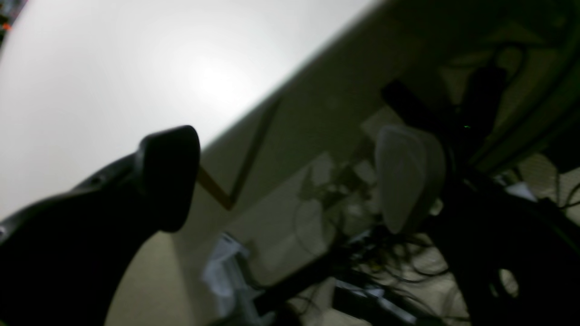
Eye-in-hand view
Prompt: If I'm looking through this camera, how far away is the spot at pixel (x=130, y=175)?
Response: 0.064 metres

